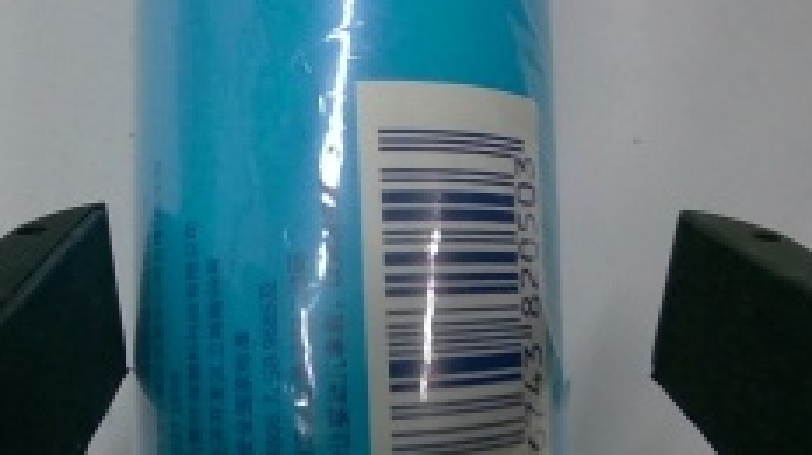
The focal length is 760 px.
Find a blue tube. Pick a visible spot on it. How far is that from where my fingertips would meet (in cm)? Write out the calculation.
Where the fingertips would meet: at (407, 286), depth ≈ 11.2 cm
Blue tube: at (341, 204), depth ≈ 8.4 cm
Forward = object depth - fingertip depth = 8.4 - 11.2 = -2.8 cm
Right of the fingertips ≈ -1.0 cm
Down from the fingertips ≈ -0.9 cm
Straight-line distance = sqrt(forward^2 + right^2 + down^2) = sqrt((-2.8)^2 + (-1.0)^2 + (-0.9)^2) = 3.1 cm
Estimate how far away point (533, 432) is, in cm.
9.0
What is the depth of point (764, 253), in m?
0.085
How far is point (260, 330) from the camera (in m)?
0.084
